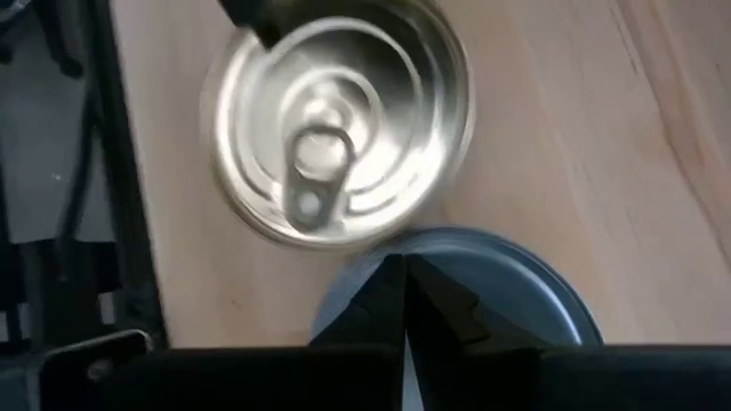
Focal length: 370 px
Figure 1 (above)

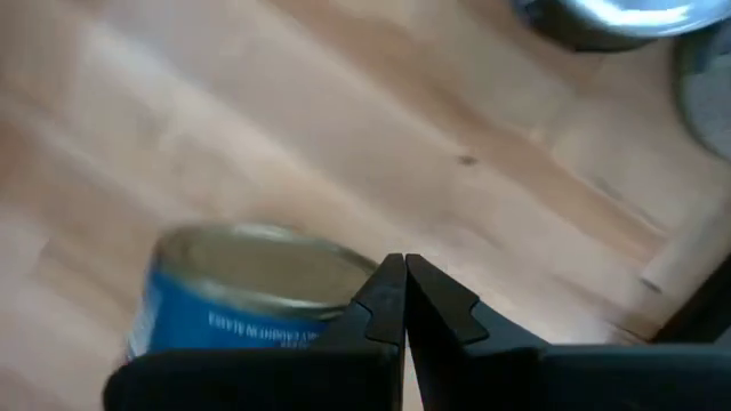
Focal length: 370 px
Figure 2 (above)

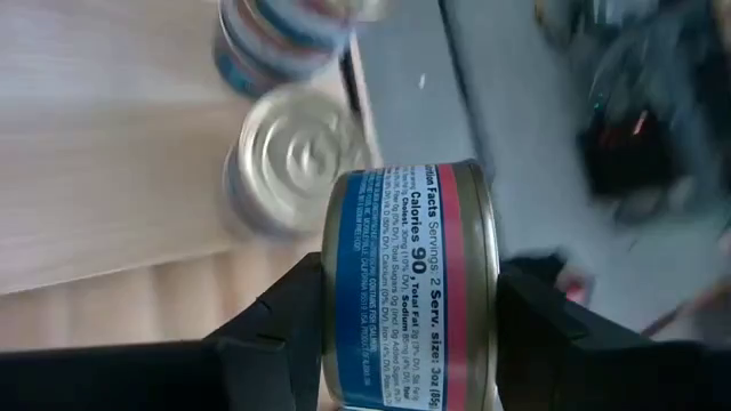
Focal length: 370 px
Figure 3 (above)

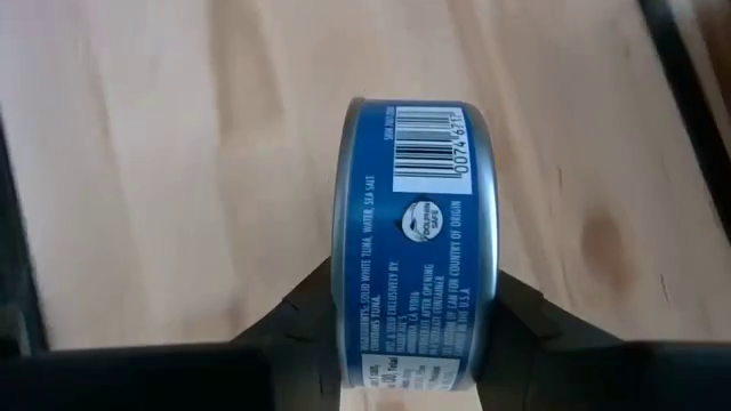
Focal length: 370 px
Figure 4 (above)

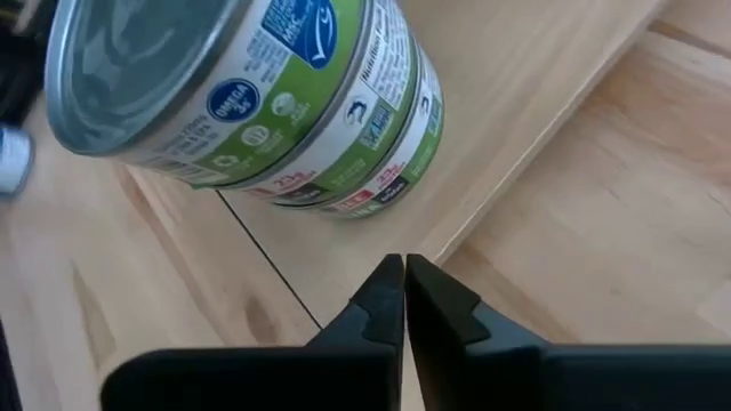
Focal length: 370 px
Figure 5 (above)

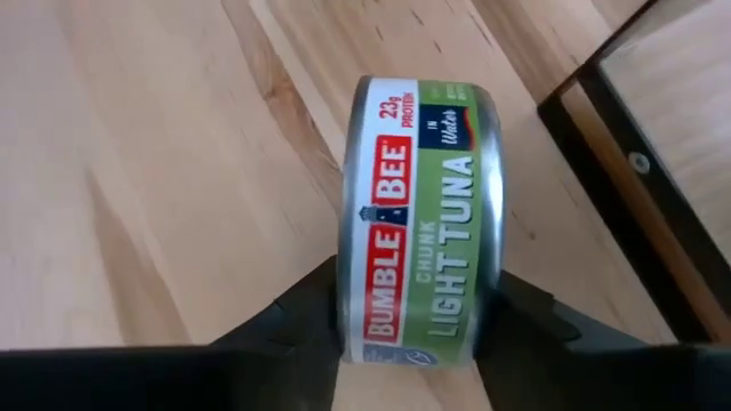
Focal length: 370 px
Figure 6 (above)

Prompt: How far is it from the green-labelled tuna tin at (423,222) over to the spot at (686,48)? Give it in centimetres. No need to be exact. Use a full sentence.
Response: The green-labelled tuna tin at (423,222) and the spot at (686,48) sit about 11 cm from each other.

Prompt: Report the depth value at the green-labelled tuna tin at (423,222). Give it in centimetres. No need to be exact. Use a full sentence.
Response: The distance from the camera to the green-labelled tuna tin at (423,222) is 8 cm.

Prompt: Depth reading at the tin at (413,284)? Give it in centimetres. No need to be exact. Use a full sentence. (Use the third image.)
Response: From where the picture was taken, the tin at (413,284) is about 9 cm away.

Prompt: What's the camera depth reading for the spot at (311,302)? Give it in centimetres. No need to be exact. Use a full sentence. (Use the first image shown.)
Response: In camera coordinates, the spot at (311,302) has a depth of 15 cm.

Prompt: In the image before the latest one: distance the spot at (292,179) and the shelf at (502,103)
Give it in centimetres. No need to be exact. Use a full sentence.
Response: The shelf at (502,103) lies at a distance from the spot at (292,179) of about 10 cm.

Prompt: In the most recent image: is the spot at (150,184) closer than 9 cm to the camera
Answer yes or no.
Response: no

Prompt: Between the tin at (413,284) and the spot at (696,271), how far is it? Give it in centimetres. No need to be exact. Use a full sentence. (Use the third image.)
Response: In the real scene, the spot at (696,271) and the tin at (413,284) are separated by 394 cm, point to point.

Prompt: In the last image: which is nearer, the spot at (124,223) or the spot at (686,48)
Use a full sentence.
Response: In the comparison between the spot at (124,223) and the spot at (686,48), the closer to the camera is the spot at (686,48).

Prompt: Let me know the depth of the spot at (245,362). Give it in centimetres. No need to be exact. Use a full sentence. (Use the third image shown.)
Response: The spot at (245,362) sits 5 cm from the camera.

